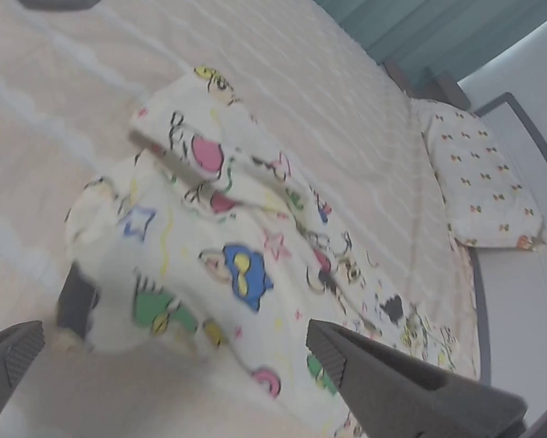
Report the depth value at the surface at (207, 151). Answer in centimetres.
~17 centimeters
the surface at (131, 427) further than 28 centimeters from cam
No
Give me the range from the camera to the surface at (196, 112). Answer in centimetres.
~18 centimeters
